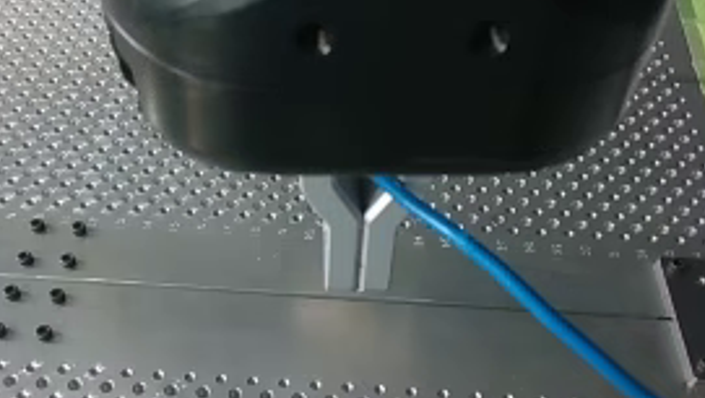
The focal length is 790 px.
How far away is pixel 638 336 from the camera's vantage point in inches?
21.05

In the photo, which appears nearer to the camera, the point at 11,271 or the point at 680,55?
the point at 11,271

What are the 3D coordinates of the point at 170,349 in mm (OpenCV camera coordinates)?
(-117, 97, 500)

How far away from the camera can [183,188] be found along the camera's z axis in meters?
0.598

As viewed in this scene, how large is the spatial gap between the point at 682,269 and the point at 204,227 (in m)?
0.340

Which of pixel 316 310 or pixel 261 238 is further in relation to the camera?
pixel 261 238

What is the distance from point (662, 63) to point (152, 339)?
518 mm

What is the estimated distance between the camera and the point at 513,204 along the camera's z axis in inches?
24.02

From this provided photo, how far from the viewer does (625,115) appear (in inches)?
27.14

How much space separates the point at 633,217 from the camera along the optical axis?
608mm

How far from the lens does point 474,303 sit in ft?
1.783

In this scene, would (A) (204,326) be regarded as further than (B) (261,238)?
No

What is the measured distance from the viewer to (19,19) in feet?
2.394

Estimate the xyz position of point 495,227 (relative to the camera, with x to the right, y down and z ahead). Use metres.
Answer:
(0.105, 0.021, 0.592)

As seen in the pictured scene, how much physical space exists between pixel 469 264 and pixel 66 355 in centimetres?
28.1

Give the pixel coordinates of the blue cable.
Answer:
(521, 292)

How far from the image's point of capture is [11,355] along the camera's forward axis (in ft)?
1.603

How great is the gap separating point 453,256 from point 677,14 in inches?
15.63
